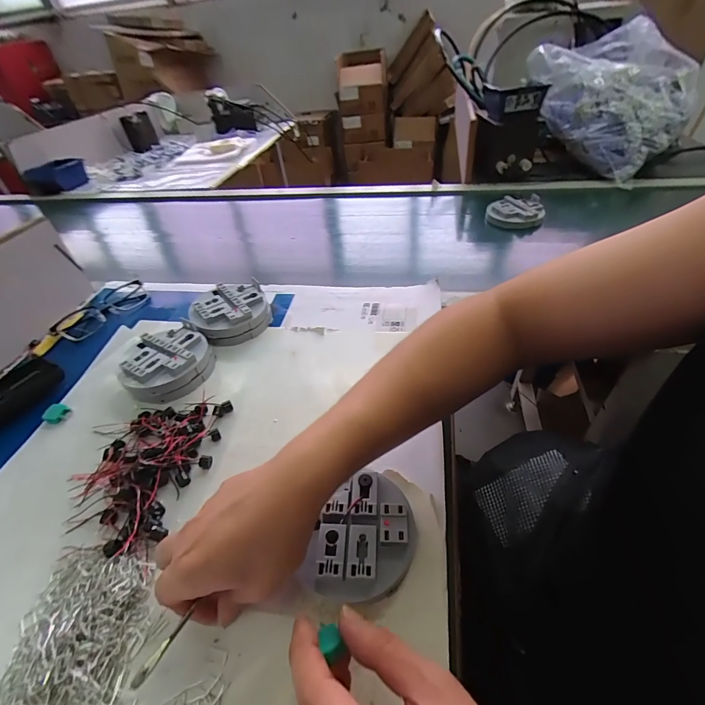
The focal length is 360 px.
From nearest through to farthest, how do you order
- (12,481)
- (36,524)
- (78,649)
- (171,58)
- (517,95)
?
(78,649) < (36,524) < (12,481) < (517,95) < (171,58)

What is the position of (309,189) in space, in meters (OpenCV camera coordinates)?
(-0.106, -0.403, 0.893)

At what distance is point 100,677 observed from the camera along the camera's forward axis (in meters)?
0.240

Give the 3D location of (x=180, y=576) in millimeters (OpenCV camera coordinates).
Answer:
(-104, 136, 220)

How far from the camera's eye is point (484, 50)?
42.47 inches

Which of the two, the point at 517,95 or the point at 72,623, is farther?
the point at 517,95

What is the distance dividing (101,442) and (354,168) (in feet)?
8.033

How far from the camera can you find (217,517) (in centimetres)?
23.0

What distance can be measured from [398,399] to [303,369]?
7.87 inches

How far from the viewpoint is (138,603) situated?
272 millimetres

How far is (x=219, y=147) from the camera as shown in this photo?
46.72 inches

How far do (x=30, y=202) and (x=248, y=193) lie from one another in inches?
27.30

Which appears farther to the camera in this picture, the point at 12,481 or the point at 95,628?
the point at 12,481

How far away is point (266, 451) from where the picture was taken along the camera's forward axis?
36.4 centimetres

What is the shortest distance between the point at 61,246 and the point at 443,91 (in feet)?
8.231

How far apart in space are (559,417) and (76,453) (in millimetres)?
865

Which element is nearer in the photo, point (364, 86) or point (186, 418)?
point (186, 418)

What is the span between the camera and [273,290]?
57.2 centimetres

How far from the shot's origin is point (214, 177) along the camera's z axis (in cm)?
104.5

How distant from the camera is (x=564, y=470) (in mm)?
406

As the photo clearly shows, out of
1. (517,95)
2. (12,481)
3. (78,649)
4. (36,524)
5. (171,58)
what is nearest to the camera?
(78,649)

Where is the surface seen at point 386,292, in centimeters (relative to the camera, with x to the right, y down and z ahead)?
(5.1, -9.0, 54.6)

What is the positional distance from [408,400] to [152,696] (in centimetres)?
25.8
